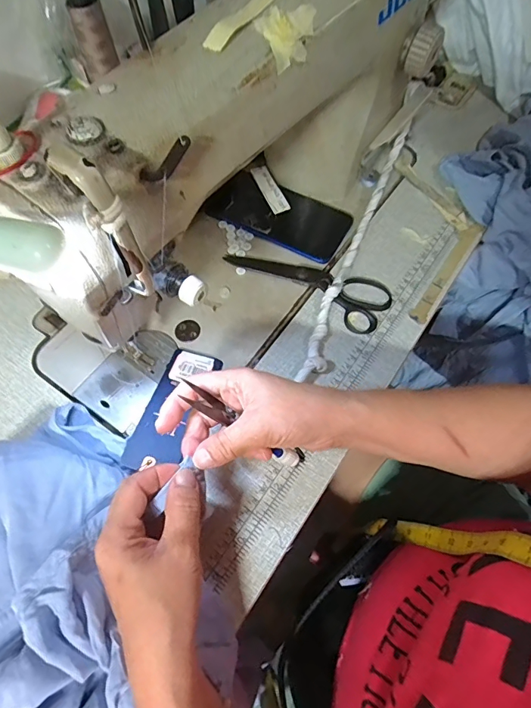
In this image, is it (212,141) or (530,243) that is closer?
(212,141)

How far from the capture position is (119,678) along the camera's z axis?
0.26 m

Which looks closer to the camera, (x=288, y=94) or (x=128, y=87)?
(x=128, y=87)

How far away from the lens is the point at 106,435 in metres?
0.36

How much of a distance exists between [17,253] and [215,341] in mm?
249

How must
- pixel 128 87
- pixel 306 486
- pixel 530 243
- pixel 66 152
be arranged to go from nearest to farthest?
1. pixel 66 152
2. pixel 128 87
3. pixel 306 486
4. pixel 530 243

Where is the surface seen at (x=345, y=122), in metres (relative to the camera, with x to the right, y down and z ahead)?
(0.077, -0.222, 0.411)

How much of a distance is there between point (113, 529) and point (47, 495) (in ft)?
0.30

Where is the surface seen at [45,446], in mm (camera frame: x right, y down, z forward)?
(-171, 72, 332)

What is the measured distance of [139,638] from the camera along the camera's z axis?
24.4 cm

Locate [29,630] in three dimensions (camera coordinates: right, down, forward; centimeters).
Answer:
(-14.4, 16.9, 26.2)

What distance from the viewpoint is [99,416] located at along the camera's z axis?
38.4 cm

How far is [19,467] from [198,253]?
0.875ft

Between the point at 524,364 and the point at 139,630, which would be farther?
the point at 524,364

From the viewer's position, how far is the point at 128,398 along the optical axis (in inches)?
15.47

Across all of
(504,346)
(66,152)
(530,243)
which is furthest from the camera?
(504,346)

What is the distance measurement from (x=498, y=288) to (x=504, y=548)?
335 mm

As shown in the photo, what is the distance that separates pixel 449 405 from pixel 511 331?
26.2 centimetres

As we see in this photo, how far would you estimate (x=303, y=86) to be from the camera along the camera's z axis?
0.31 metres

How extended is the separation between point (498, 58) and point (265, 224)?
39.6cm

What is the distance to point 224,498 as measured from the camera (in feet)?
1.15

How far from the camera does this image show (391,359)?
41.1 centimetres

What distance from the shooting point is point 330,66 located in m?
0.33
